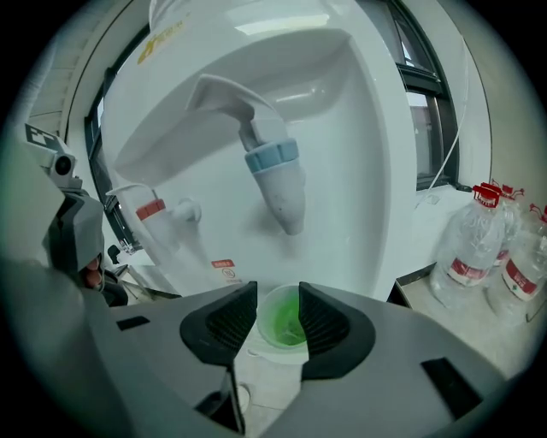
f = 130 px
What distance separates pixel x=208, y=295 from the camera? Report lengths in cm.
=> 7.2
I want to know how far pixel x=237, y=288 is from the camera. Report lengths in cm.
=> 9.2
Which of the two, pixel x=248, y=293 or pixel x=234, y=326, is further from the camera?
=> pixel x=248, y=293
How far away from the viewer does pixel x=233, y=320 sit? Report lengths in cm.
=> 7.2
